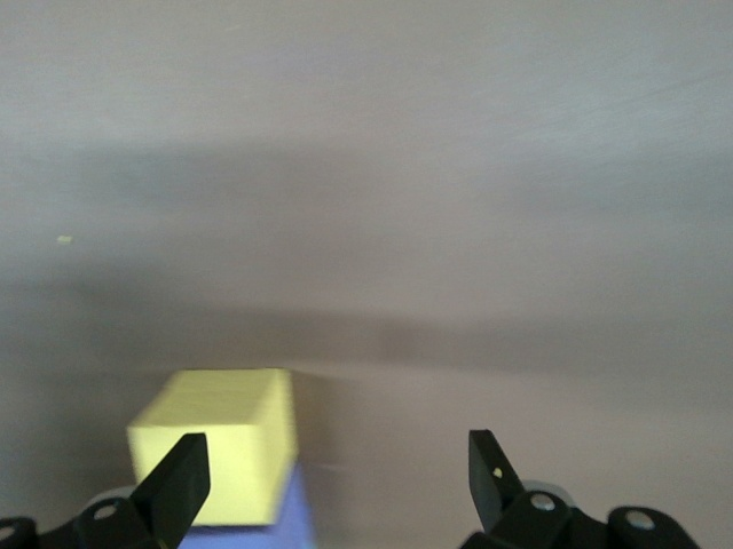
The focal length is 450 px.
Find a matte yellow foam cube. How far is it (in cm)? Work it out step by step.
Location: (241, 406)
Edge pixels: (210, 371), (214, 524)
Size in the image = sqrt((214 - 210)^2 + (524 - 371)^2) = 153 px
Real size: about 8.3 cm
Depth = focal length * real size / size in the image = 450 * 8.3 / 153 = 24.4 cm
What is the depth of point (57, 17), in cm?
22.2
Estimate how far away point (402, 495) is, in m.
0.291
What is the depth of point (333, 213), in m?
0.242
